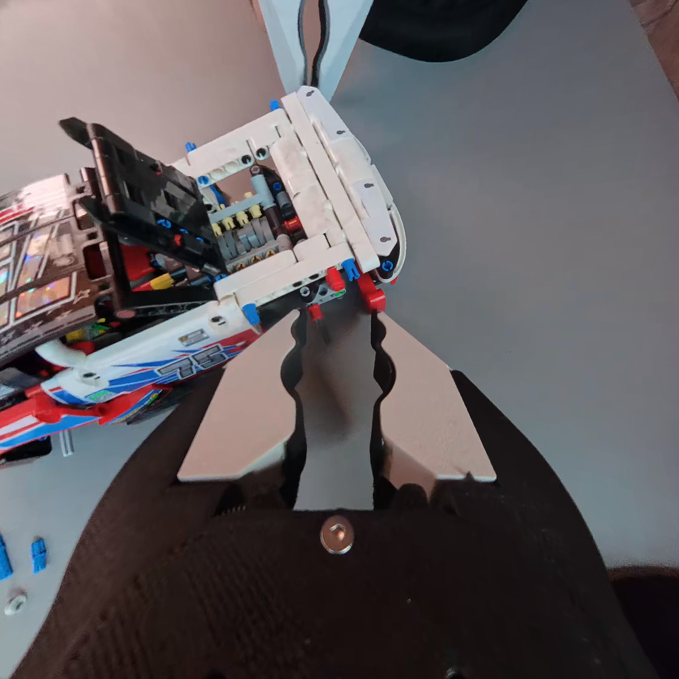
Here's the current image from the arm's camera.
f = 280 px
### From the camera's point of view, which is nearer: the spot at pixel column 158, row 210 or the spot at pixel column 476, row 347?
the spot at pixel column 158, row 210

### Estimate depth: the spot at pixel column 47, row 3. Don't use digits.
ten inches

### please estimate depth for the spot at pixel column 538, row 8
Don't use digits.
eight inches

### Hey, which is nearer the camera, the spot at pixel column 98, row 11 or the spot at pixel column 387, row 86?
the spot at pixel column 387, row 86

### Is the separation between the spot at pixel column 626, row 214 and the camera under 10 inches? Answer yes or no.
yes

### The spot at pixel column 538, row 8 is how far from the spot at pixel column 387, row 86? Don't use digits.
four inches

